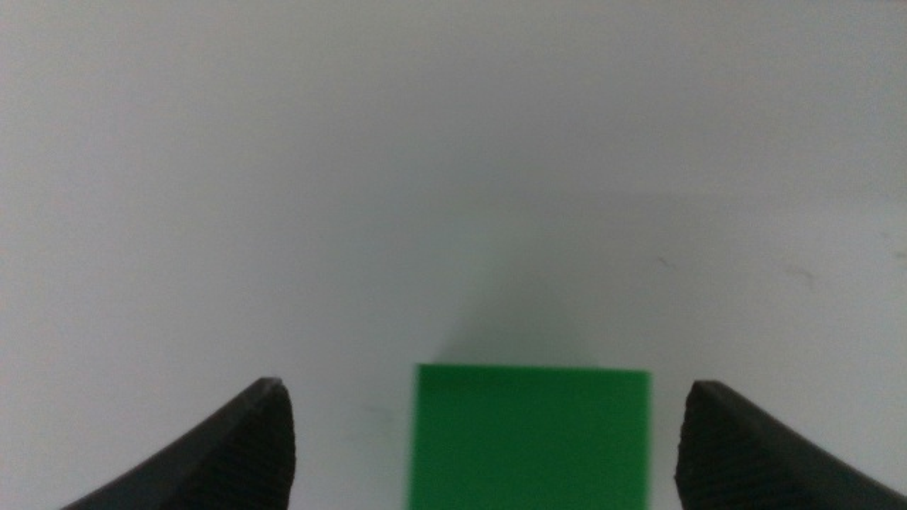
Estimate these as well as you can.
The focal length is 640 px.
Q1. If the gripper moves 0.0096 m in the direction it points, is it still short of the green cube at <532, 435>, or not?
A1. Yes.

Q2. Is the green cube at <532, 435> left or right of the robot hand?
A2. right

